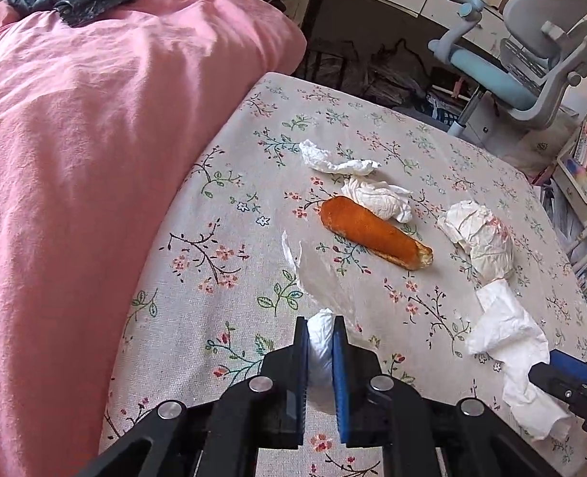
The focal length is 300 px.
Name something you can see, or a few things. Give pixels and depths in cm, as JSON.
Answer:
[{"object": "pink duvet", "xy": [76, 155], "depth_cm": 14.4}, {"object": "grey-blue desk chair", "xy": [523, 65], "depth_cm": 54.0}, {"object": "crumpled white tissue", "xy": [322, 348], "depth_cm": 10.4}, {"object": "crumpled paper wrapper", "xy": [480, 237], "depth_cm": 22.4}, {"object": "floral bed sheet", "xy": [231, 227], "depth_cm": 19.6}]

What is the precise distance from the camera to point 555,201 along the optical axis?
0.745 m

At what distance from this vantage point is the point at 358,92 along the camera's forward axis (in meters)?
1.334

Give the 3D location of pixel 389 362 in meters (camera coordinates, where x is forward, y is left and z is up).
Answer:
(0.163, -0.058, -0.076)

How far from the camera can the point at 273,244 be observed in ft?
0.644

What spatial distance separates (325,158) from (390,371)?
0.591ft

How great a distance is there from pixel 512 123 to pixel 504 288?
41.29 inches

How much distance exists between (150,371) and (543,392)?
253mm

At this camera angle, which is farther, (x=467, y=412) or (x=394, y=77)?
(x=394, y=77)

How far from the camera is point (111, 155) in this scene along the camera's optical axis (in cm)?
16.4

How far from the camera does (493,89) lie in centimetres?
60.8

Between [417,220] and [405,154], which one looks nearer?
[417,220]

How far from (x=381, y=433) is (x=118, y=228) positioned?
0.553 ft

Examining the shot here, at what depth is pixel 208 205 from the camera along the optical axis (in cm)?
20.2

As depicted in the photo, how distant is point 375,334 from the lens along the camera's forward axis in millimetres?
173

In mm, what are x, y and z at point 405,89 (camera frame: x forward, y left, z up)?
(1328, -571, 785)

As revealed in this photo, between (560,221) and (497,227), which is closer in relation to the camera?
(497,227)

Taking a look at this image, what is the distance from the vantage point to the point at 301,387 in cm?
7.7
